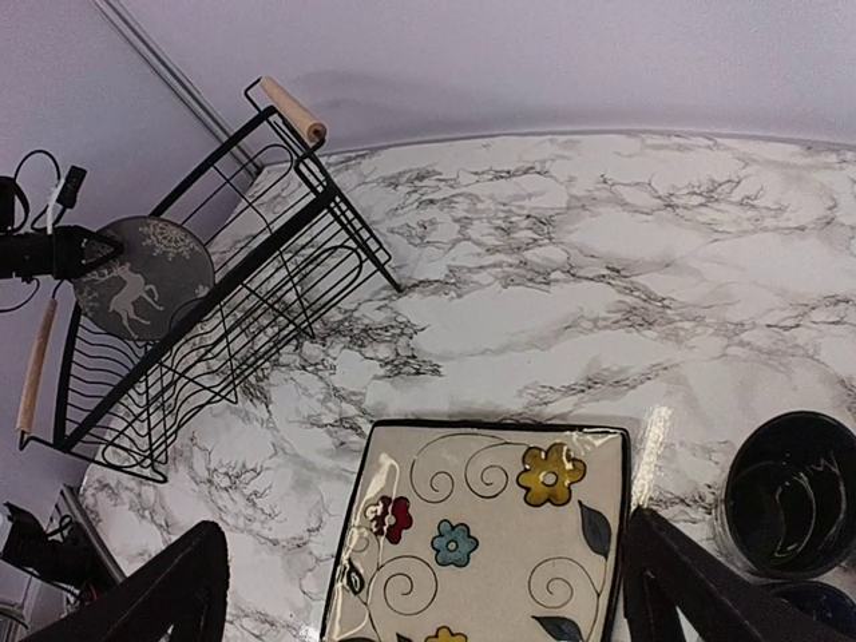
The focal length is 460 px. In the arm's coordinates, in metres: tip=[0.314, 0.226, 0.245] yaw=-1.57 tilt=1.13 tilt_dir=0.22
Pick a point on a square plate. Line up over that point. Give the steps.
Square plate: pixel (483, 534)
Where the gripper would land: (567, 578)
Error right in the picture ≈ -0.057 m
Error up in the picture ≈ 0.040 m
Picture right, in the arm's axes = (cos(yaw), sin(yaw)) = (cos(-1.57), sin(-1.57)) = (0.001, -1.000)
Picture up, in the arm's axes = (-sin(yaw), cos(yaw)) = (1.000, 0.001)
Move = error right × picture right + error up × picture up = -0.057 × (0.001, -1.000) + 0.040 × (1.000, 0.001) = (0.040, 0.057) m
New position = tip + move = (0.314, 0.226) + (0.040, 0.057) = (0.354, 0.283) m
Distance to move = √(0.040² + 0.057²) = 0.070 m
Lined up before moving (within 0.02 m)? 0.070 ≥ 0.02, so no
